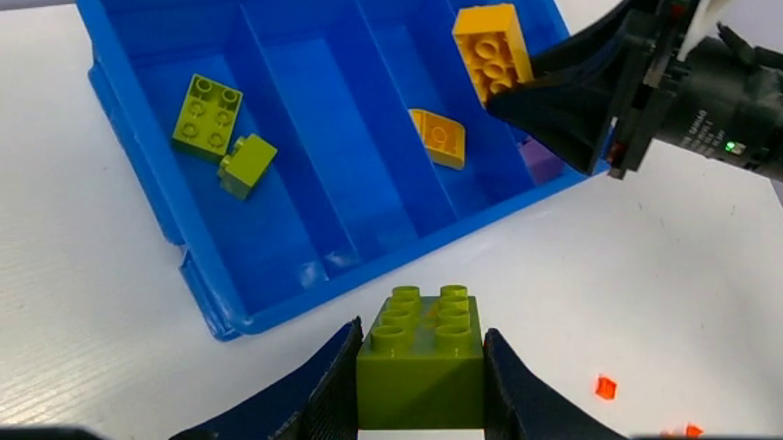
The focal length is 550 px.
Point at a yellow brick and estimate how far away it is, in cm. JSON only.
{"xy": [490, 39], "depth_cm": 29.9}
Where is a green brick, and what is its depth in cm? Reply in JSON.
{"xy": [210, 109], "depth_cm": 34.8}
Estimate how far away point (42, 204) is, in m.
0.311
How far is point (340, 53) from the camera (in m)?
0.416
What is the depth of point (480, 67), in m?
0.319
